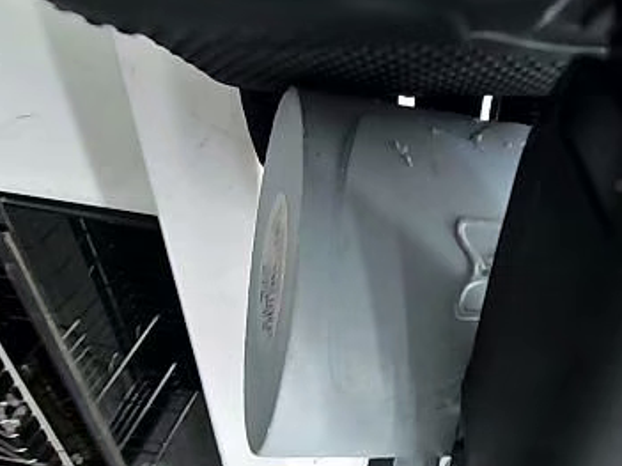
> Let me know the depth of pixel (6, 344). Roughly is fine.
Estimated at 0.45 meters.
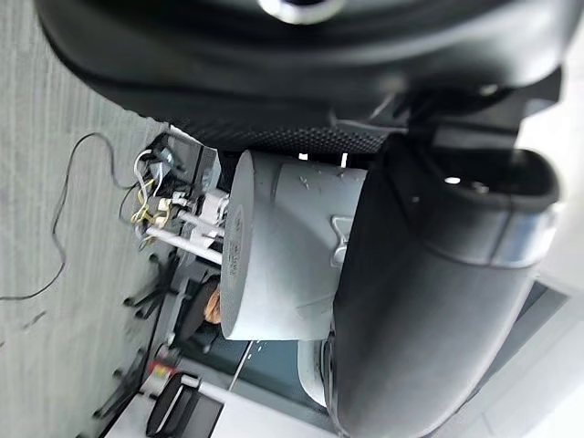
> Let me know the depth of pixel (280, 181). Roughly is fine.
Estimated at 0.08 meters.
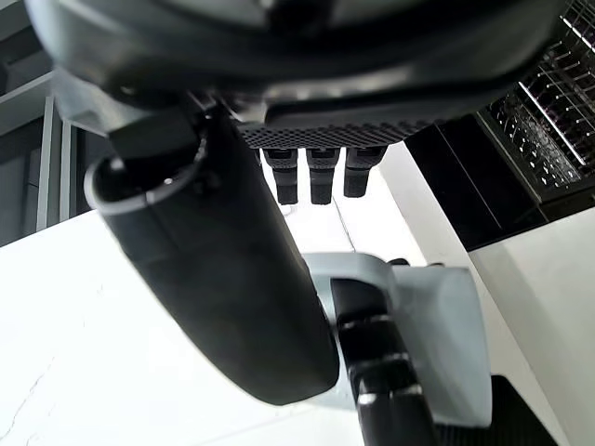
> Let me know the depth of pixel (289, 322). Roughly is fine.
Estimated at 0.07 meters.
